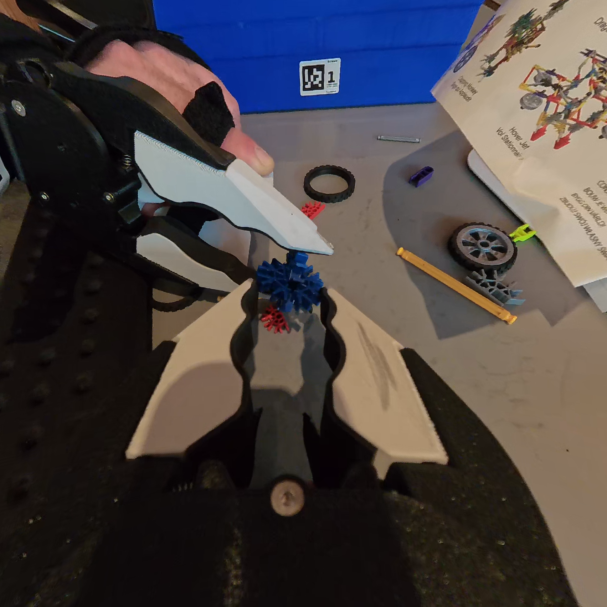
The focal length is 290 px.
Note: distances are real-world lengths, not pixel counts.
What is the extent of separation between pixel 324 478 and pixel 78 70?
0.211 meters

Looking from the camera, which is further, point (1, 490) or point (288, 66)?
point (288, 66)

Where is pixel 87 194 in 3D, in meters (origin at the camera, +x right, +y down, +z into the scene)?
(-0.110, -0.055, 0.143)

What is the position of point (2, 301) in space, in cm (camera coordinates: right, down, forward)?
(-19.9, -0.1, 18.0)

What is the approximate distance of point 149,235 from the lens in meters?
0.156

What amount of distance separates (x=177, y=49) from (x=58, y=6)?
18.9 cm

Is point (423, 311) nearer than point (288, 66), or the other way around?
point (423, 311)

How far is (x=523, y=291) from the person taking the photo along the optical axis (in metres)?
0.198

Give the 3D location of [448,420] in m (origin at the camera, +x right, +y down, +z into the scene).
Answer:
(0.035, 0.029, 0.071)

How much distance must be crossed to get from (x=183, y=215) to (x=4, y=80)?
0.279 feet

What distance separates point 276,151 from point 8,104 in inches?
8.32

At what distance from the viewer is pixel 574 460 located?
15.1 cm

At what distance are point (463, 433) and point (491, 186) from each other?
256 mm

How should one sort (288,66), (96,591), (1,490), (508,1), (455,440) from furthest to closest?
1. (288,66)
2. (508,1)
3. (1,490)
4. (455,440)
5. (96,591)

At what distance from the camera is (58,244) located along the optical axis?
0.664ft

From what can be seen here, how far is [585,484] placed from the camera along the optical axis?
14.5 centimetres

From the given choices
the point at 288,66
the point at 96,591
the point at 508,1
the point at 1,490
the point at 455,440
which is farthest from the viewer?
the point at 288,66

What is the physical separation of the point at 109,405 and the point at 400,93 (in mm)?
388

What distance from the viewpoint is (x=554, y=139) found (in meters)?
0.125

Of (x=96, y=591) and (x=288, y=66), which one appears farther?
(x=288, y=66)

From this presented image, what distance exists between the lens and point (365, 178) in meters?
0.270

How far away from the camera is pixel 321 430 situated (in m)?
0.157

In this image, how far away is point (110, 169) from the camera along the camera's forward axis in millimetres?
132
